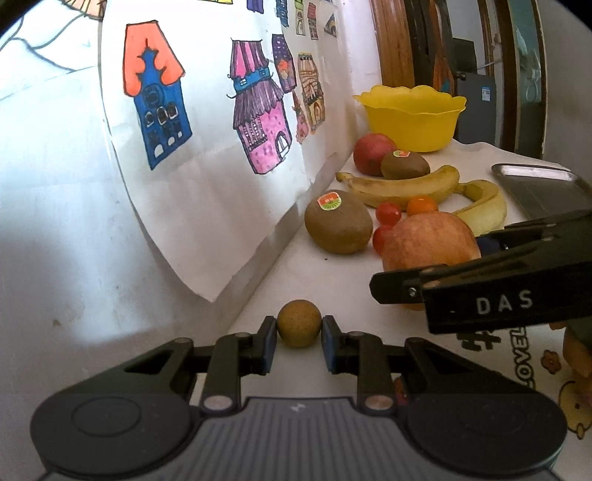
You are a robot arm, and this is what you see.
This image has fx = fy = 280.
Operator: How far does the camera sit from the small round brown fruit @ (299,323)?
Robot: 0.145 m
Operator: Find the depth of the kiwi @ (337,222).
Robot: 0.215 m
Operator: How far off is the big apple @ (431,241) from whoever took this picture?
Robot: 0.141 m
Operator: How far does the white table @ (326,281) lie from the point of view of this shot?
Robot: 0.209 m
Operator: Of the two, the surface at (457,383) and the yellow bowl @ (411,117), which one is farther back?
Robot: The yellow bowl @ (411,117)
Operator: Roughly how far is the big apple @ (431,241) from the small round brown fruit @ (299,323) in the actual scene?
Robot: 0.087 m
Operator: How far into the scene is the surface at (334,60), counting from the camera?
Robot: 0.377 m
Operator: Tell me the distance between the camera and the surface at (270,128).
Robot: 0.207 m
